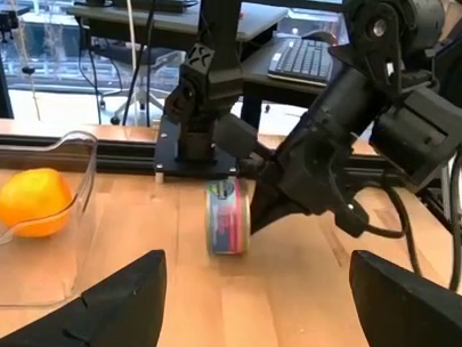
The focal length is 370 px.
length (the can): 3 inches
